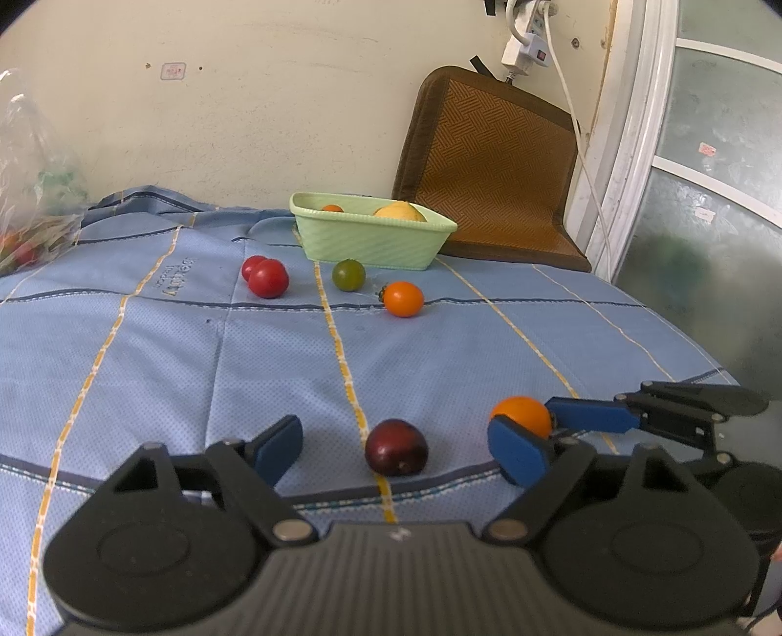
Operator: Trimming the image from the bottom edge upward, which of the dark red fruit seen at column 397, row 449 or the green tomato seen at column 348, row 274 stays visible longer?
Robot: the green tomato
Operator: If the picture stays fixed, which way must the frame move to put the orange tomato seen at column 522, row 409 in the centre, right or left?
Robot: right
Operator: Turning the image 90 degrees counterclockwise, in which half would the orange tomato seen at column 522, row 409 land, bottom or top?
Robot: top
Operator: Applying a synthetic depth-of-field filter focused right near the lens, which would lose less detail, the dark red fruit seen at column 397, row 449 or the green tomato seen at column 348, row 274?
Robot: the dark red fruit
